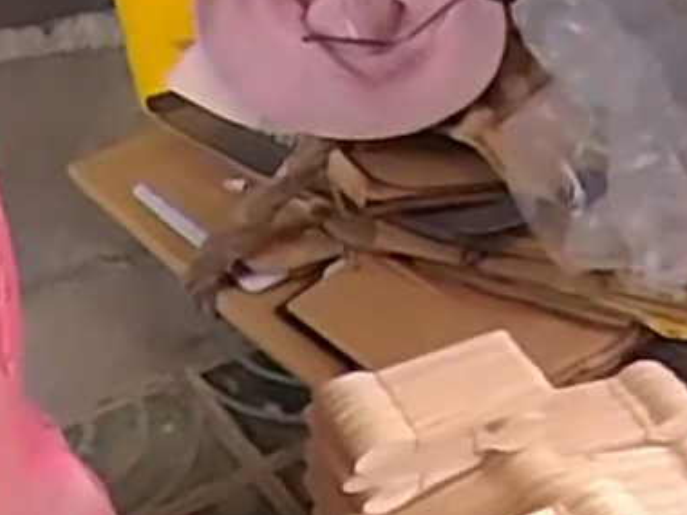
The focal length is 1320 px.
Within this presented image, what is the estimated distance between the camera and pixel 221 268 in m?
1.239

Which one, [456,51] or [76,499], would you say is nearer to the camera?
[76,499]

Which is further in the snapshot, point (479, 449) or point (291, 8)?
point (291, 8)

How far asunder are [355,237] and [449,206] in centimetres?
9.4

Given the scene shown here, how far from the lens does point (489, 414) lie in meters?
0.928

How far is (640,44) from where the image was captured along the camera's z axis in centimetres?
125.6

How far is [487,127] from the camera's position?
1.265 meters

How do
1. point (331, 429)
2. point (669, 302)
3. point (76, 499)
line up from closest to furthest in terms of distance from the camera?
point (76, 499) < point (331, 429) < point (669, 302)

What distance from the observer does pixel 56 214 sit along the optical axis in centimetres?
137.9

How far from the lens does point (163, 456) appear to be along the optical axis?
1185 millimetres

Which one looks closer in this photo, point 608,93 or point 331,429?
point 331,429

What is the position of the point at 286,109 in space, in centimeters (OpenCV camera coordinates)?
(-5.6, -14.5, 129.0)

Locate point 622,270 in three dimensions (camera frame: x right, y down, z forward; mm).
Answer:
(251, 11, 1191)

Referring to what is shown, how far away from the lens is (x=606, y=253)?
46.64 inches

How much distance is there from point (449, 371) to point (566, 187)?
0.364 meters

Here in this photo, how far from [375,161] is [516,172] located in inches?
5.33

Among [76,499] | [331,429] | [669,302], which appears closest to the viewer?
[76,499]

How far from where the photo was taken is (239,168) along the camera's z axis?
135.1cm

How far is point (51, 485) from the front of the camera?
2.048 ft

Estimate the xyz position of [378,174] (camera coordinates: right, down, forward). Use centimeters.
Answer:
(3.4, -8.0, 126.0)

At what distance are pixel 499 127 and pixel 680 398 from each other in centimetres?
32.7

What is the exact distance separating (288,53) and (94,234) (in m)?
0.286

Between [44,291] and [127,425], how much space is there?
0.193 m
